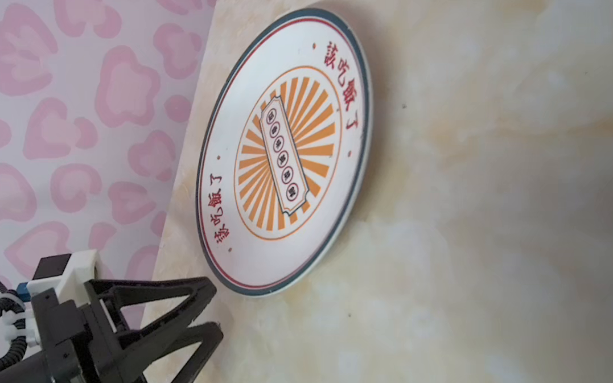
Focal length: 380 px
Does the point at 352,10 fall at a range of less than 20 centimetres from the camera?
Answer:
no
How far does the point at 379,375 lie from the point of view of this shot? Give it in centimeters. Number only.
Answer:
19.0
Not the pixel distance, the real one: how far is the point at 496,262 from the point at 352,10? Give it in centimeters. Number only.
Answer:
16.5
